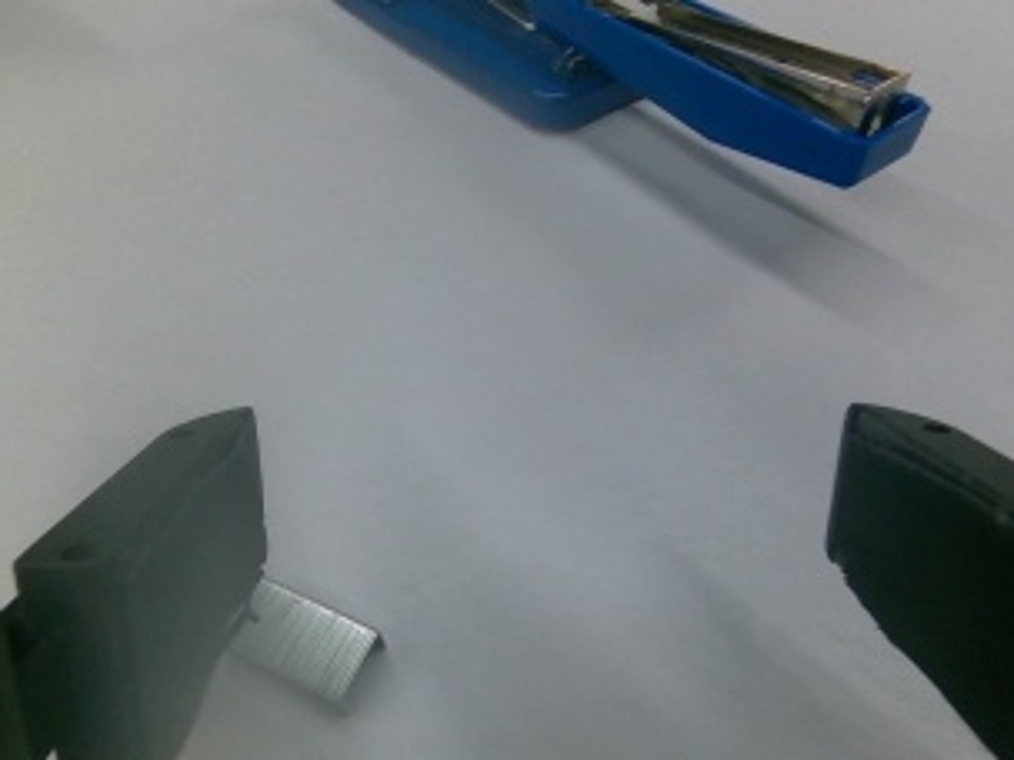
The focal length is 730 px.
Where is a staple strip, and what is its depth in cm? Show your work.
Pixel: (308, 638)
Opposite edges: (288, 677), (323, 609)
Size in the image = √((323 − 288)² + (677 − 609)²) = 76 px
Actual size ≈ 1.2 cm
Distance = focal length × actual size ÷ size in the image = 730 × 1.2 ÷ 76 = 11.5 cm
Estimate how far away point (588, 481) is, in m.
0.142
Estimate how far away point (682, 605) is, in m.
0.127
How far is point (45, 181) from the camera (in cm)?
20.9
